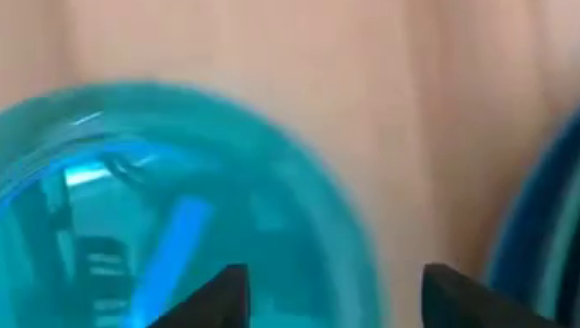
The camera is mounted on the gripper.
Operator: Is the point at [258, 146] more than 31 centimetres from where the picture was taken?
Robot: No.
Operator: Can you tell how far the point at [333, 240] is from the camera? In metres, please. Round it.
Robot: It's roughly 0.20 metres from the lens.
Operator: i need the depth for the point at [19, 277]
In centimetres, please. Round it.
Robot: 18 centimetres.
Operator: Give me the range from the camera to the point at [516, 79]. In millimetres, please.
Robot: 217 millimetres from the camera.
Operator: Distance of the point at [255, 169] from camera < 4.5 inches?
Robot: No.
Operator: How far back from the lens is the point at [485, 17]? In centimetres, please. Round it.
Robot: The camera is 22 centimetres from the point at [485, 17].
